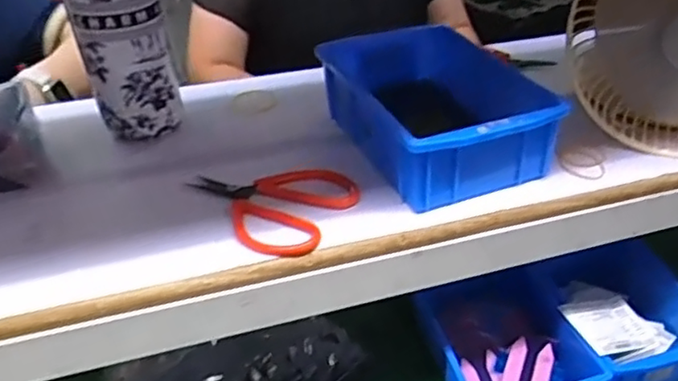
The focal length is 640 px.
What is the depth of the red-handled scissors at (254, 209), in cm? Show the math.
Edges: (190, 188), (348, 177)
Actual span across the line of sight ≈ 11.6 cm
Apparent span = √((348 − 190)² + (188 − 177)²) = 158 px
Distance from the camera = focal length × actual span / apparent span = 640 × 11.6 / 158 = 47.0 cm
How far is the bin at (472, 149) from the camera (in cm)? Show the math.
Edges: (328, 109), (570, 109)
Actual span across the line of sight ≈ 19.9 cm
Apparent span = 570 − 328 = 242 px
Distance from the camera = focal length × actual span / apparent span = 640 × 19.9 / 242 = 52.6 cm
